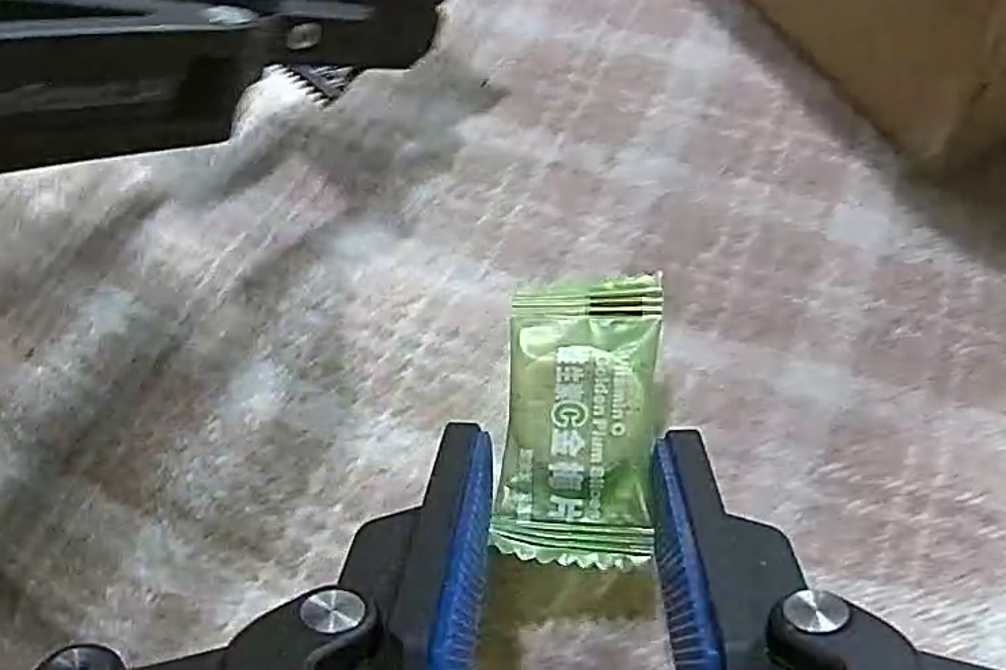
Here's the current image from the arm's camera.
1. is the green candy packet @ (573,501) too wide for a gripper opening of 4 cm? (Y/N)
N.
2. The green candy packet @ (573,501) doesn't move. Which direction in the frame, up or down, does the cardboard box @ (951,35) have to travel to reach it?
Down.
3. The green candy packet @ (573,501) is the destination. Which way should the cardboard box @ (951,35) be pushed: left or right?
Left.
